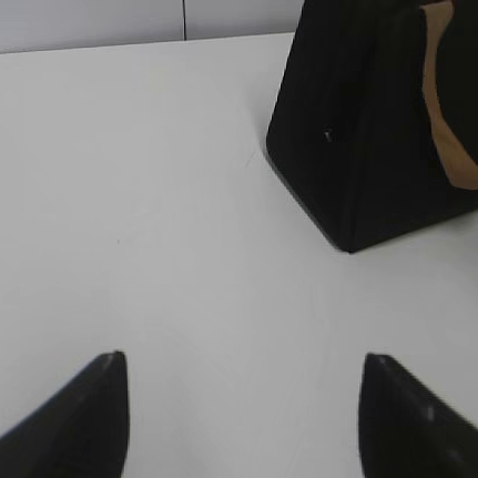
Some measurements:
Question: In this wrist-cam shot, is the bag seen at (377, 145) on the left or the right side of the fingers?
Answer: right

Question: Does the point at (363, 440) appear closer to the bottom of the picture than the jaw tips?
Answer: yes

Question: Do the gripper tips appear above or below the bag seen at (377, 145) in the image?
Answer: below

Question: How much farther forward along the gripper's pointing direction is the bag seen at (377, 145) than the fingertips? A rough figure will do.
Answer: 31cm

